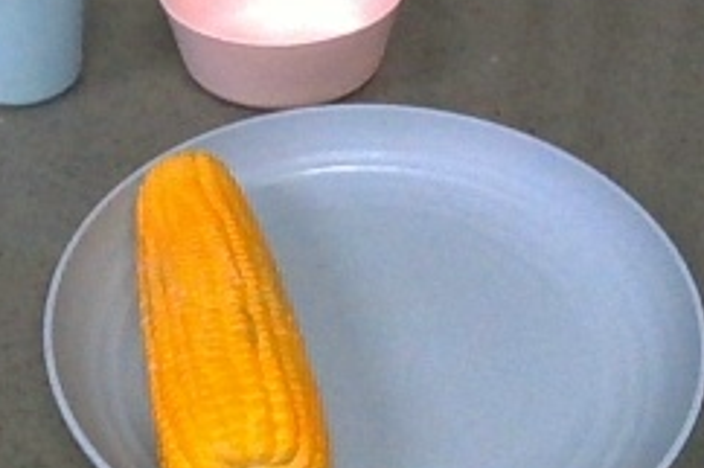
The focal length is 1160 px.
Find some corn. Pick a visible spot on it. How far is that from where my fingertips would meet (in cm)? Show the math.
Where the fingertips would meet: at (385, 366), depth ~ 10.0 cm
Corn: at (245, 457), depth ~ 32.8 cm
Forward = object depth - fingertip depth = 32.8 - 10.0 = 22.8 cm
Right of the fingertips ~ -2.2 cm
Down from the fingertips ~ 7.7 cm
Straight-line distance = sqrt(forward**2 + right**2 + down**2) = sqrt(22.8**2 + (-2.2)**2 + 7.7**2) = 24.2 cm
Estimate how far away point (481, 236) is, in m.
0.459
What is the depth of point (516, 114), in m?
0.540
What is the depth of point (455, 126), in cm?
48.4
